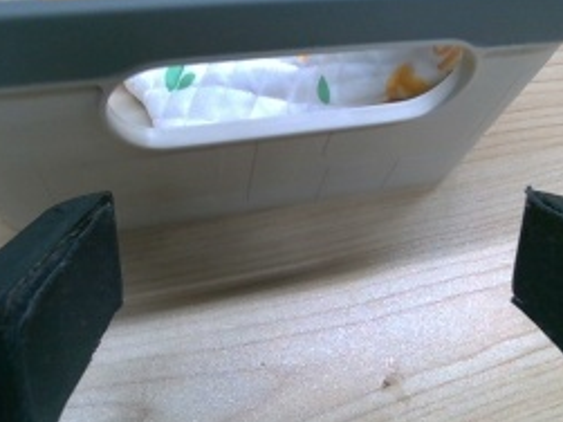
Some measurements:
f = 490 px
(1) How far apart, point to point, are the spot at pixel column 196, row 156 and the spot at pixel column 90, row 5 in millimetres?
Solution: 49 mm
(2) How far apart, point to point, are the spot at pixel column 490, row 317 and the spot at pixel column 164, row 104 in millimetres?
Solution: 127 mm
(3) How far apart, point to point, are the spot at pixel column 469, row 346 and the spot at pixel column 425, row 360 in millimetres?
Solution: 16 mm
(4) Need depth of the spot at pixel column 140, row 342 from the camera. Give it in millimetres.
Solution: 140 mm
